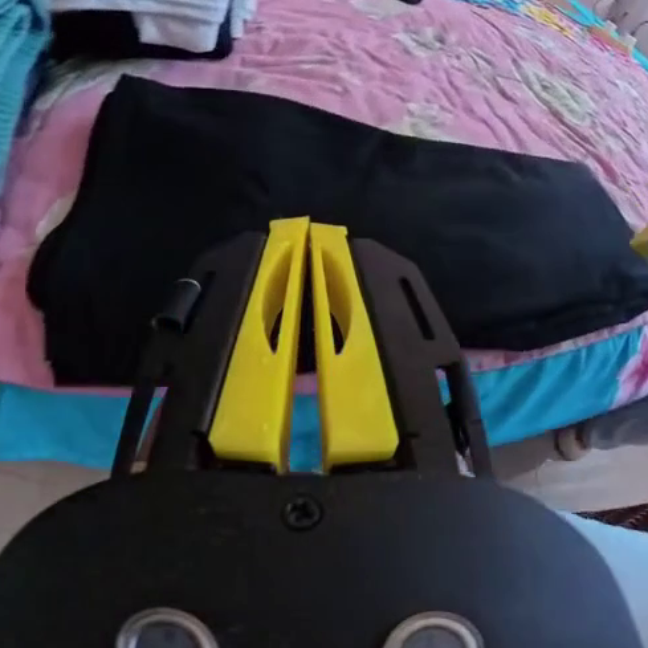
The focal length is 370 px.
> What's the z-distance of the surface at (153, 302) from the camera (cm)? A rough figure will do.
Roughly 25 cm from the viewpoint.
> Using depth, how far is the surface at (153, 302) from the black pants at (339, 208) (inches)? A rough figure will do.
Estimated: 7 in.
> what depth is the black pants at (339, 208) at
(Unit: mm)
Roughly 318 mm.
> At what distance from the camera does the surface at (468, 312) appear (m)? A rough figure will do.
Its depth is about 0.31 m.
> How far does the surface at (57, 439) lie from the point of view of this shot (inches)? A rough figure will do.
11 in, roughly.
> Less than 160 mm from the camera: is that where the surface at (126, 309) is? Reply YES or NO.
NO
